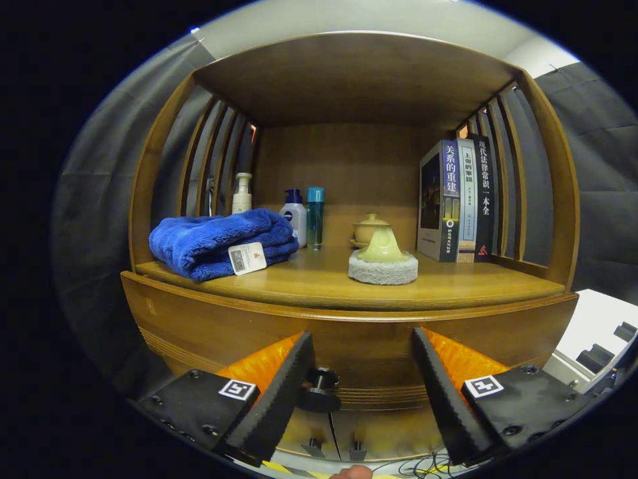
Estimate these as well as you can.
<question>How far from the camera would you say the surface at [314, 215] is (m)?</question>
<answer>Approximately 0.448 m.</answer>
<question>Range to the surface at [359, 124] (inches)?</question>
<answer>Approximately 19.2 in.</answer>
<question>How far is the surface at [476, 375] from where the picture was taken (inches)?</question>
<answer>Approximately 2.4 in.</answer>
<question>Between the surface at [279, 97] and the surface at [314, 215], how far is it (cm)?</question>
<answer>Approximately 31.6 cm.</answer>
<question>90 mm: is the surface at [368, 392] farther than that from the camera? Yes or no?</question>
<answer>Yes.</answer>
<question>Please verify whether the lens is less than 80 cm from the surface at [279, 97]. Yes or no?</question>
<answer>Yes.</answer>
